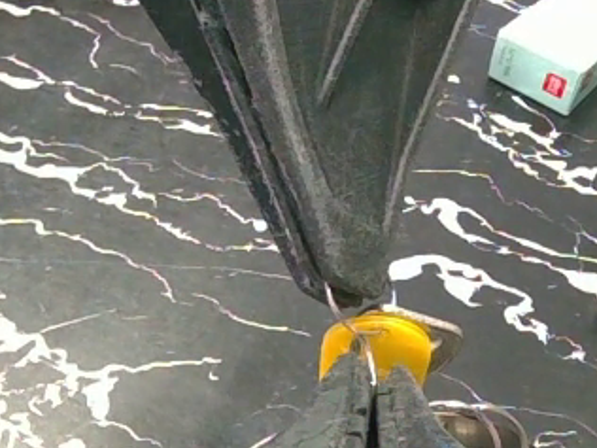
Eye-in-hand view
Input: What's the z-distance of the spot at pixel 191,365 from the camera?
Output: The depth is 33.0 cm.
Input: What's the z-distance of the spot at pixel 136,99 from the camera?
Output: The depth is 45.2 cm.
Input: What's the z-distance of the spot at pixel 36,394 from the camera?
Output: The depth is 31.7 cm.
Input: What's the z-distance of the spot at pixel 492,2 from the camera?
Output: The depth is 55.4 cm.
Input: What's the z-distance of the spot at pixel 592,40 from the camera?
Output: The depth is 47.0 cm.
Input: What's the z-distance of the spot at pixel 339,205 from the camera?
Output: The depth is 14.9 cm.
